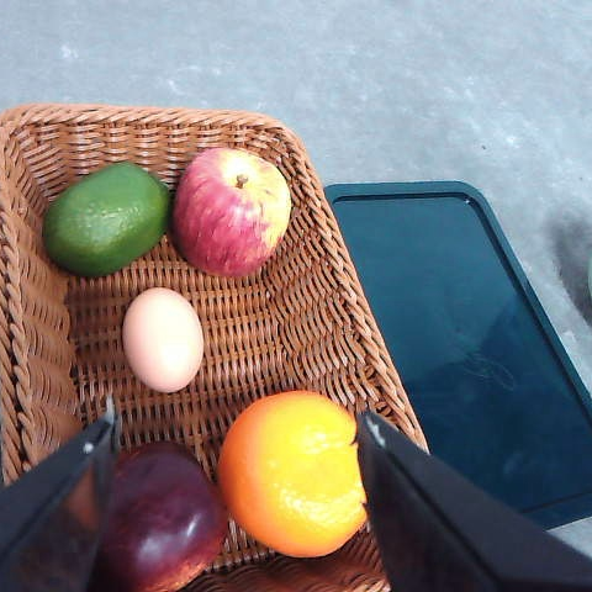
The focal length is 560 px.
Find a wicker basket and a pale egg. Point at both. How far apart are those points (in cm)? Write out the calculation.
Wicker basket: at (30, 370), depth ≈ 25.4 cm
Pale egg: at (163, 339), depth ≈ 29.6 cm
Offset in the image plane ≈ 5.5 cm
Depth offset = 29.6 - 25.4 = 4.2 cm
Straight-line distance = sqrt(offset in the image plane^2 + depth offset^2) = sqrt(5.5^2 + 4.2^2) = 6.9 cm
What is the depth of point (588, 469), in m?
0.384
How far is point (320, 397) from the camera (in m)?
0.285
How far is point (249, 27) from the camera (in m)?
0.538
